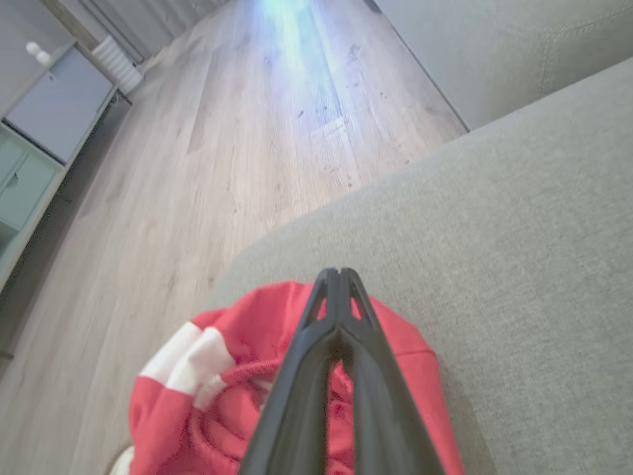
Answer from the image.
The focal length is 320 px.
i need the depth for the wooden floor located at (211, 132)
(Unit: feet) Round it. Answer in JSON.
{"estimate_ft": 5}
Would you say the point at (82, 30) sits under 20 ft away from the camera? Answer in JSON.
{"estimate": true}
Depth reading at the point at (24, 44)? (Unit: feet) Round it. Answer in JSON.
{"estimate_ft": 7}
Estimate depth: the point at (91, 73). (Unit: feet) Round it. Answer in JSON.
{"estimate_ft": 7}
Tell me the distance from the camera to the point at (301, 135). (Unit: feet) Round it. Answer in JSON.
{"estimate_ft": 4}
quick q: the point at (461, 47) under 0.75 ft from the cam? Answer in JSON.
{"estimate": false}
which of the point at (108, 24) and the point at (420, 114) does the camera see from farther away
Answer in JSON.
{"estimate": "point at (108, 24)"}
